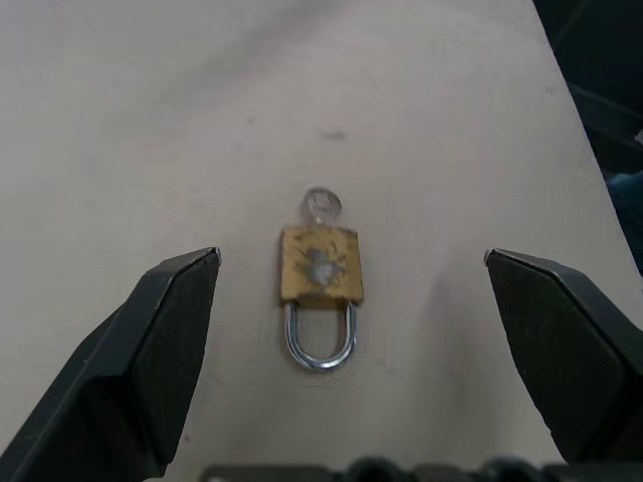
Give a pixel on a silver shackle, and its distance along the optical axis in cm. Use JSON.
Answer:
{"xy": [319, 338], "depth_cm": 11.4}

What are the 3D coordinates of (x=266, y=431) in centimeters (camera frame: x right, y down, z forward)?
(-1.3, 4.7, 9.8)

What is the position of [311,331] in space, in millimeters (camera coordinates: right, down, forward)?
(-2, 26, 115)

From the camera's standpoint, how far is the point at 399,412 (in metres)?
0.11

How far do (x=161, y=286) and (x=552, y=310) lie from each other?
0.241ft

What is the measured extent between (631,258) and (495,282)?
0.284 feet

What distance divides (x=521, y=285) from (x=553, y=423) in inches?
1.09

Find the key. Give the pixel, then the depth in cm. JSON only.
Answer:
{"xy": [322, 204], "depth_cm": 13.9}

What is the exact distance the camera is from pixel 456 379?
0.363ft

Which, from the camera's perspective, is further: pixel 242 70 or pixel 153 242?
pixel 242 70

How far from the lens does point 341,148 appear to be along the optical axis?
0.509 ft

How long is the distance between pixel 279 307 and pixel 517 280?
0.06m

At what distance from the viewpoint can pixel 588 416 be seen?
65 mm

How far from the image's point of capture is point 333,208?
0.14m

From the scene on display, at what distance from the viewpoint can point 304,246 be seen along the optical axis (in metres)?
0.12

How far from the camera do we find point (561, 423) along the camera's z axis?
7.1 cm

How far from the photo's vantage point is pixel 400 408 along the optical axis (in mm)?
106

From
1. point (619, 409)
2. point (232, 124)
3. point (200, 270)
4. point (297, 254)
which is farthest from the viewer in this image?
point (232, 124)

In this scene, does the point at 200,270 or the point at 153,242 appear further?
the point at 153,242
